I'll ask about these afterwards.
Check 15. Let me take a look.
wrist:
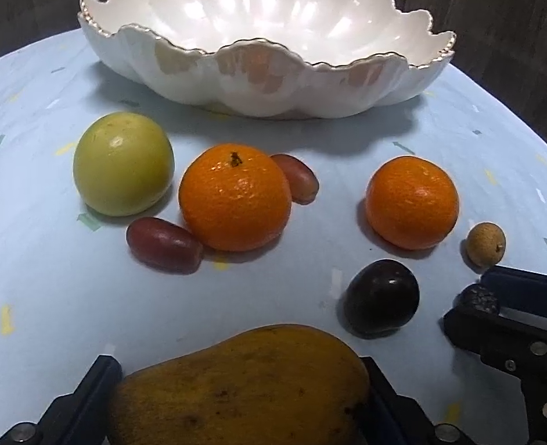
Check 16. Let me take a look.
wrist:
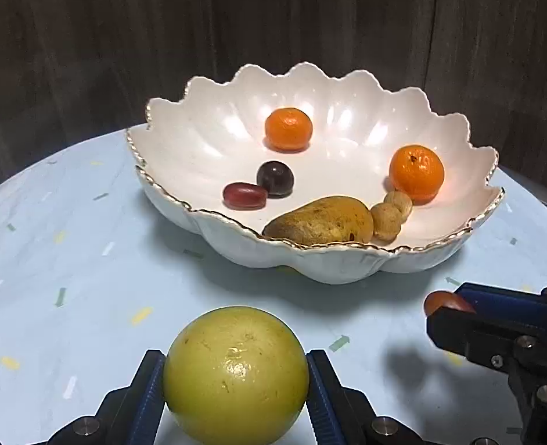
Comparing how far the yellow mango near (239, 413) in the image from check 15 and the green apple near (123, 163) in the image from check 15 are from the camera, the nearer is the yellow mango.
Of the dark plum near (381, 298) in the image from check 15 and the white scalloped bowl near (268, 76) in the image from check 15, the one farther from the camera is the white scalloped bowl.
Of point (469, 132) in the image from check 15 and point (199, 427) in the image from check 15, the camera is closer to point (199, 427) in the image from check 15.
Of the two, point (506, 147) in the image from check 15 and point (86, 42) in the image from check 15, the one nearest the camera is point (506, 147) in the image from check 15.
